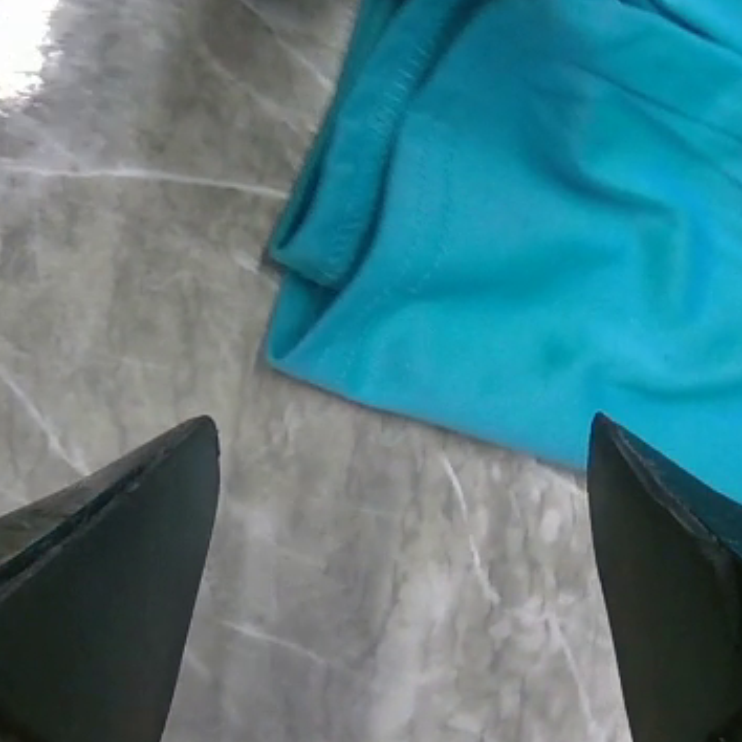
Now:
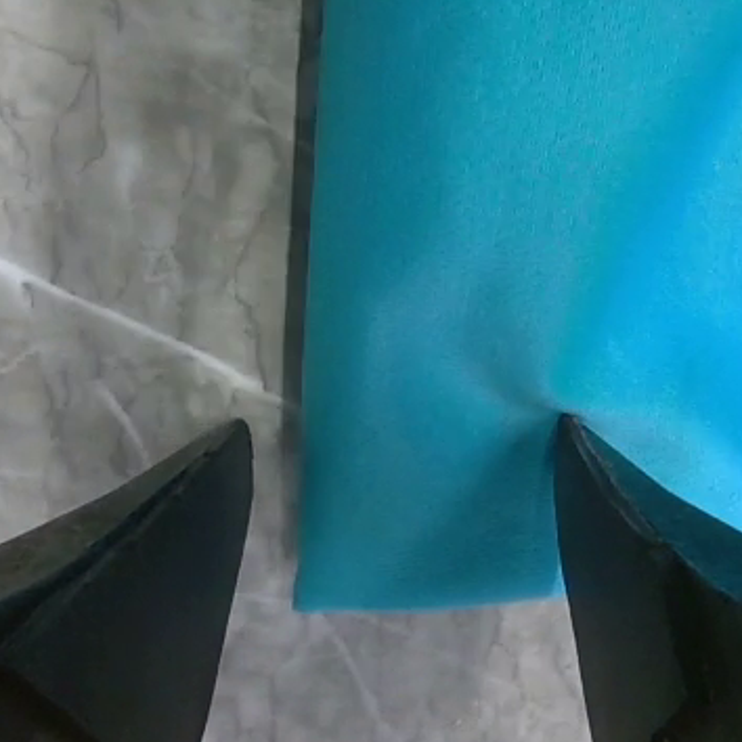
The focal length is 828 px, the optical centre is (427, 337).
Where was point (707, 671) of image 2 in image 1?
on the gripper
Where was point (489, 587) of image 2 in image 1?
hidden
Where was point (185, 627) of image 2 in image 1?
on the gripper
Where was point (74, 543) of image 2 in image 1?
on the gripper
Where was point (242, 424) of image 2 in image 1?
on the gripper
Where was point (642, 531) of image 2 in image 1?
on the gripper
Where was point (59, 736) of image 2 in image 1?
on the gripper
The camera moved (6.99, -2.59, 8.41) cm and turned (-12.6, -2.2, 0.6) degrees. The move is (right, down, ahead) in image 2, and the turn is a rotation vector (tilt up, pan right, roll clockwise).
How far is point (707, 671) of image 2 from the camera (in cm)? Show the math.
In image 1: it moves with the camera, so can't triangulate
Estimated depth ~ 6.6 cm
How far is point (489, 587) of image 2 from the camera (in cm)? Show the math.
In image 1: hidden, so can't triangulate
Estimated depth ~ 16.8 cm
